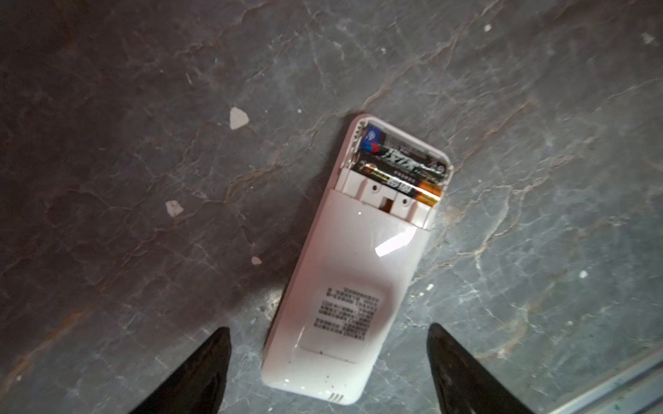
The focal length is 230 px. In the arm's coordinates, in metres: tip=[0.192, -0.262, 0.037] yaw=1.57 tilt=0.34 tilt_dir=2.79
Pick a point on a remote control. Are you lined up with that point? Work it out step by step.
Remote control: pixel (351, 273)
Where the gripper would land: (323, 318)
Error right in the image ≈ 0.013 m
Error up in the image ≈ 0.020 m
Image right, in the arm's axes = (cos(yaw), sin(yaw)) = (cos(1.57), sin(1.57)) = (0.001, 1.000)
Image up, in the arm's axes = (-sin(yaw), cos(yaw)) = (-1.000, 0.001)
Move = error right × image right + error up × image up = 0.013 × (0.001, 1.000) + 0.020 × (-1.000, 0.001) = (-0.020, 0.013) m
Target = tip + move = (0.192, -0.262) + (-0.020, 0.013) = (0.172, -0.249) m
Length of the move = √((-0.020)² + 0.013²) = 0.024 m
Lined up (within 0.02 m)? 0.024 ≥ 0.02, so no
